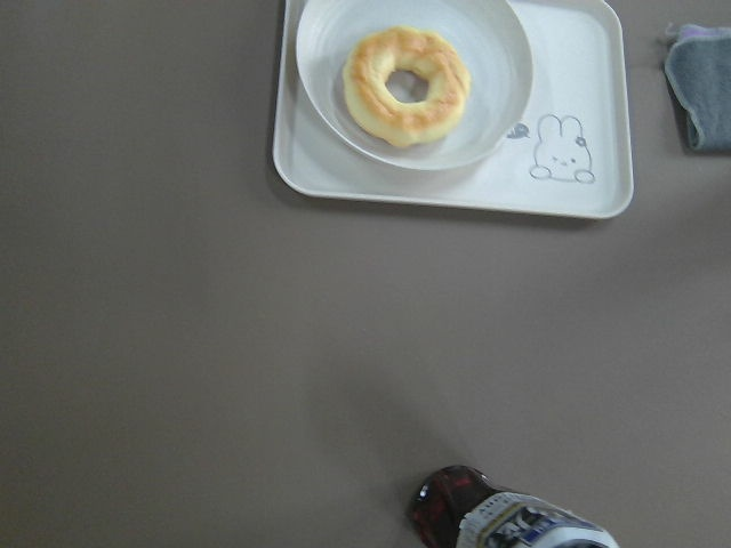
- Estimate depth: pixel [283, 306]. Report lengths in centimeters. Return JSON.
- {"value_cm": 40}
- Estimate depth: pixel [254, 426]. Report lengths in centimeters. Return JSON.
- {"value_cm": 38}
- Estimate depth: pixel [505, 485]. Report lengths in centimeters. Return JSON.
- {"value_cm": 40}
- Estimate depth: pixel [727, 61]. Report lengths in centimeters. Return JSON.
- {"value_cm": 50}
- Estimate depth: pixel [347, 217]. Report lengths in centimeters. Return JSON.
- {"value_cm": 42}
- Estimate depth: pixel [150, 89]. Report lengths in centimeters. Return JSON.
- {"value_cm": 42}
